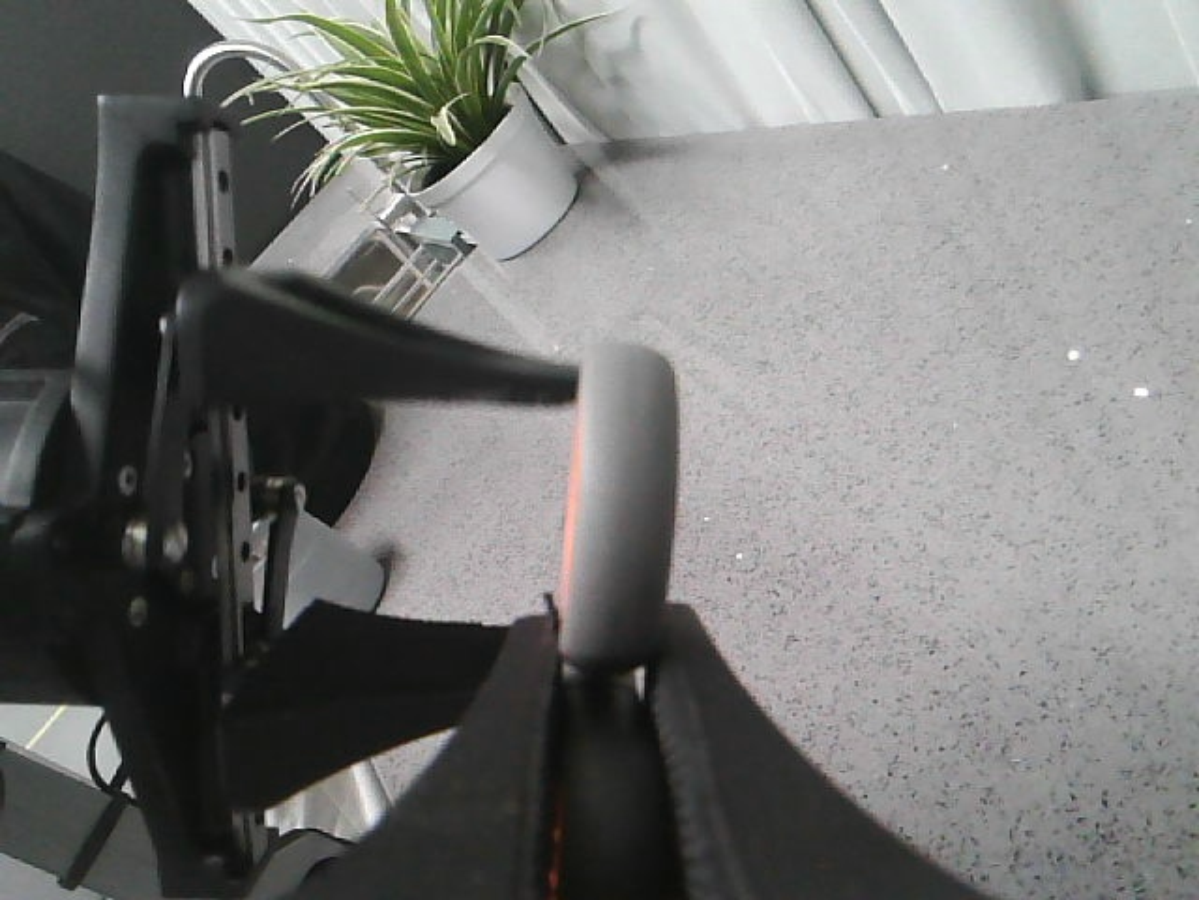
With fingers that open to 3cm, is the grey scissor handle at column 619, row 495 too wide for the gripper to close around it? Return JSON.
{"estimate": false}
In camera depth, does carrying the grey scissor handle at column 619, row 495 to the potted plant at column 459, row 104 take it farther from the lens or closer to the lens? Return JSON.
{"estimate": "farther"}
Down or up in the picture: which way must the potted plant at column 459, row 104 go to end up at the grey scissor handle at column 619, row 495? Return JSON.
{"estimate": "down"}
